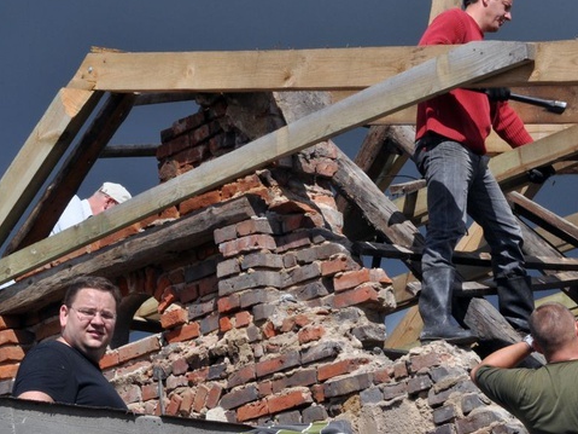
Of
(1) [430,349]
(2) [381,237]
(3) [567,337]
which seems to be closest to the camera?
(3) [567,337]

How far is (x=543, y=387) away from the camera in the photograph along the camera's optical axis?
16.6 feet

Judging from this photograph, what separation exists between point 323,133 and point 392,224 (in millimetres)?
1466

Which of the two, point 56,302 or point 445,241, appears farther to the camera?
point 56,302

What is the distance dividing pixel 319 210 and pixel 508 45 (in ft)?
7.47

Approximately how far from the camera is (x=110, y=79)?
868cm

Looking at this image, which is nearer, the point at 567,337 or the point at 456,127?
the point at 567,337

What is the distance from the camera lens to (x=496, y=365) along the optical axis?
5384 mm

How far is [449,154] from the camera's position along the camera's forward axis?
25.3ft

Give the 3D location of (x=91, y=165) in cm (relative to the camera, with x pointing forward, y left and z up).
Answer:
(952, 123, 32)

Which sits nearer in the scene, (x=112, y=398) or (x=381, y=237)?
(x=112, y=398)

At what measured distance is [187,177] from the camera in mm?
8091

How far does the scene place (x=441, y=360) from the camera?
24.8 feet

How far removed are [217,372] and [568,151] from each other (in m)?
2.35

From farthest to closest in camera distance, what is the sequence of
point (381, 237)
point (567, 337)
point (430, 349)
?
point (381, 237) → point (430, 349) → point (567, 337)

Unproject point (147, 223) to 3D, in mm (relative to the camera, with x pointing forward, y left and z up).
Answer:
(8884, 816, -35)

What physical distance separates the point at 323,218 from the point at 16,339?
86.2 inches

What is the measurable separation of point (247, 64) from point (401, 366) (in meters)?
1.80

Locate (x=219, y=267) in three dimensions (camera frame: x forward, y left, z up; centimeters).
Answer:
(845, 38, -28)

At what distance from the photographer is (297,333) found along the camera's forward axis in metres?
8.14

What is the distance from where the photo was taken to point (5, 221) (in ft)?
30.0

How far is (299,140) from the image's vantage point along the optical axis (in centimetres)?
757

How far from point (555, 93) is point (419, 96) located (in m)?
2.96
